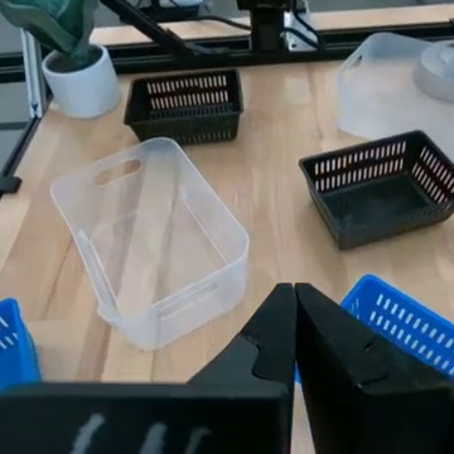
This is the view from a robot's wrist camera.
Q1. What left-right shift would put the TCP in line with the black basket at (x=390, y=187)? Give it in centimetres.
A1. 15.3 centimetres to the right.

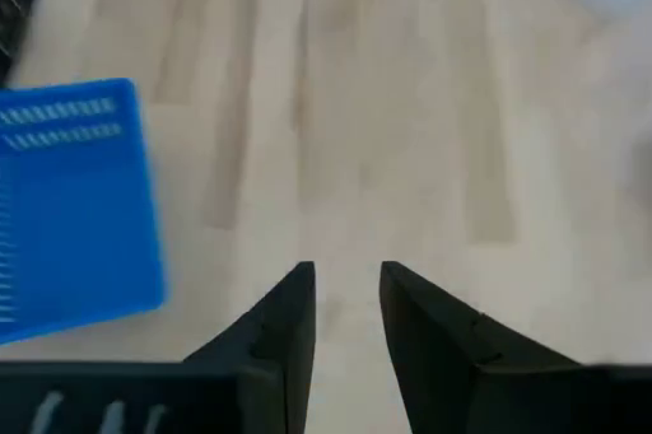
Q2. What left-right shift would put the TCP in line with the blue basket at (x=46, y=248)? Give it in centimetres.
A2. 19.0 centimetres to the left.

